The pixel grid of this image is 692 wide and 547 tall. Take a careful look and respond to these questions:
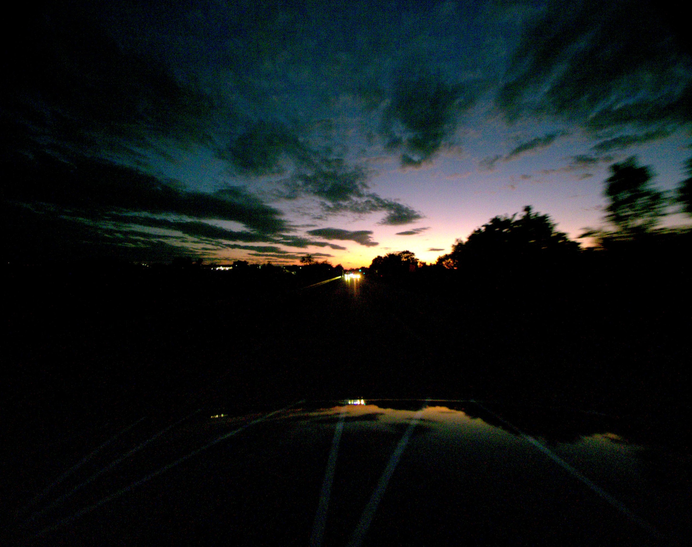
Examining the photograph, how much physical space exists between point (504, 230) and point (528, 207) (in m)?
7.19

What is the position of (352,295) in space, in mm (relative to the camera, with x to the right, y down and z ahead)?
(406, 1425, 18082)

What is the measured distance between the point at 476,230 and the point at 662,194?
22.1 m

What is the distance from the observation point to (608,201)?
17956 millimetres

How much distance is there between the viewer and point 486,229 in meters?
35.6

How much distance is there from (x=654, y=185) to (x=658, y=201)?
123cm

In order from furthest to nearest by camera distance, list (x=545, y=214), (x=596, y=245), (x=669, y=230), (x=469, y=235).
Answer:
(x=469, y=235), (x=545, y=214), (x=596, y=245), (x=669, y=230)

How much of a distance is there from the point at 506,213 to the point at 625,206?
57.2ft

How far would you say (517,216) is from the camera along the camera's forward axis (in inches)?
1330

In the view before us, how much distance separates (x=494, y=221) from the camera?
3377 centimetres

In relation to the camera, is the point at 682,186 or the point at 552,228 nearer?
the point at 682,186

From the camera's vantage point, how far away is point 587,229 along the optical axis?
68.6 ft

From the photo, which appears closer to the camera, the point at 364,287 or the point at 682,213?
the point at 682,213

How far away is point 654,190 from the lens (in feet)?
54.7

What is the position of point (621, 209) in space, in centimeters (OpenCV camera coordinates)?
(2066, -504, 1828)

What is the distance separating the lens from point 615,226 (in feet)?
61.3

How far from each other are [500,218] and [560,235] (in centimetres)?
822

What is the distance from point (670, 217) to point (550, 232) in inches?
373

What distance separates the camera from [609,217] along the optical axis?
61.5 feet

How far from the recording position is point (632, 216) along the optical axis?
16959mm

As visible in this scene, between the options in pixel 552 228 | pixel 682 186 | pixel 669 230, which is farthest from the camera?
pixel 552 228

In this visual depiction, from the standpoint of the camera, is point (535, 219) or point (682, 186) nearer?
point (682, 186)

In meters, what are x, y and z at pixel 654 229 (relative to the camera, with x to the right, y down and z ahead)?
(21.75, -3.31, 17.21)
